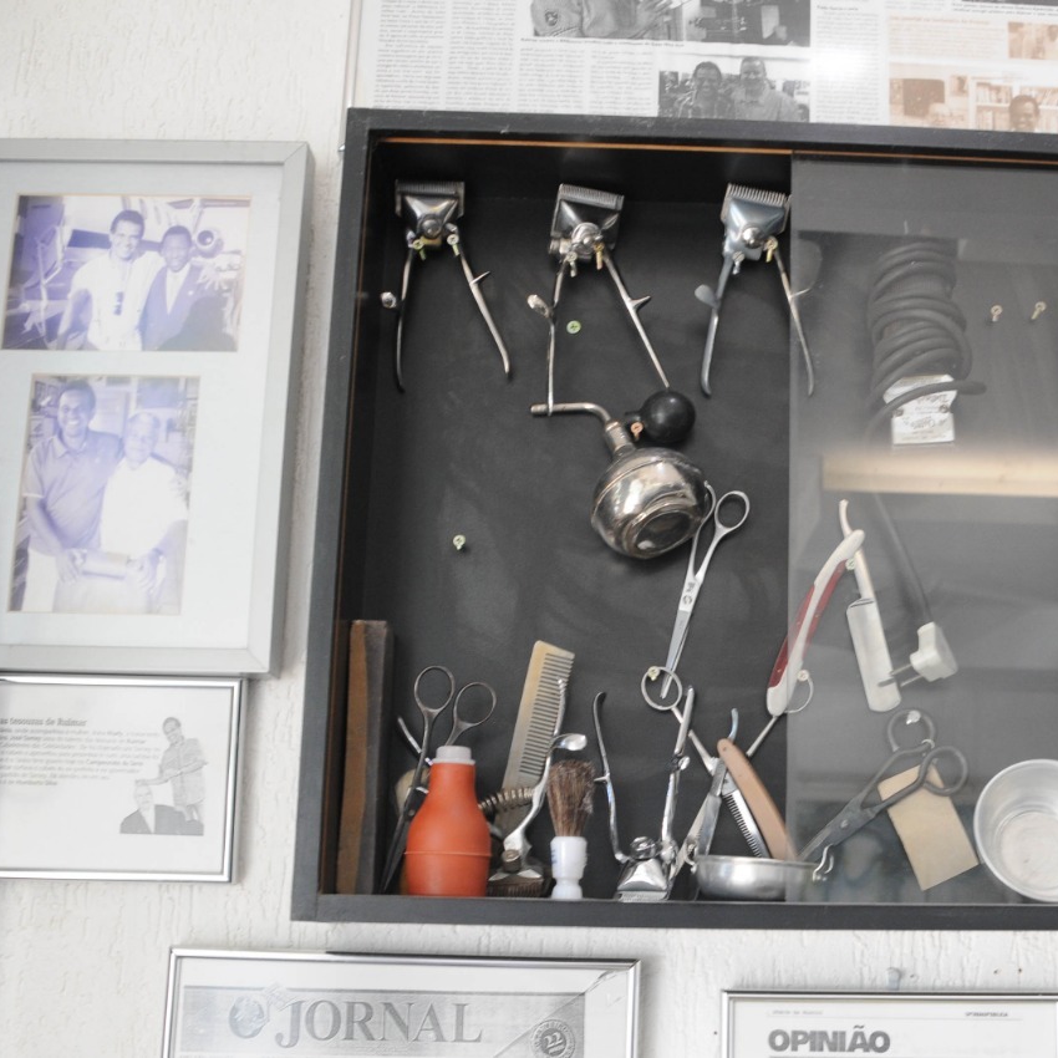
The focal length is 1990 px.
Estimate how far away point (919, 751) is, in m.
1.259
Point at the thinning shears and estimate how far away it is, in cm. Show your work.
Pixel: (698, 578)
Opposite edges: (652, 703), (733, 489)
Span in the image = sqrt((733 - 652)^2 + (703 - 489)^2) = 229 px
Real span: about 15.9 cm
Distance = focal length * real span / span in the image = 1990 * 15.9 / 229 = 138.2 cm
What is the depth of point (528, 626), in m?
1.368
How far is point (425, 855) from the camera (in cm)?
124.3
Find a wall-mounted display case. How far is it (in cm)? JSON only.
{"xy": [912, 482], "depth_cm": 129.8}
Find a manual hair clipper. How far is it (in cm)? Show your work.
Pixel: (586, 244)
Opposite edges: (554, 408), (584, 188)
Span in the image = sqrt((584 - 554)^2 + (408 - 188)^2) = 222 px
Real span: about 15.5 cm
Distance = focal length * real span / span in the image = 1990 * 15.5 / 222 = 138.9 cm
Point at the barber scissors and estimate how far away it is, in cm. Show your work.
Pixel: (423, 752)
Opposite edges: (381, 891), (454, 677)
Span in the image = sqrt((454 - 381)^2 + (891 - 677)^2) = 226 px
Real span: about 14.9 cm
Distance = focal length * real span / span in the image = 1990 * 14.9 / 226 = 131.2 cm
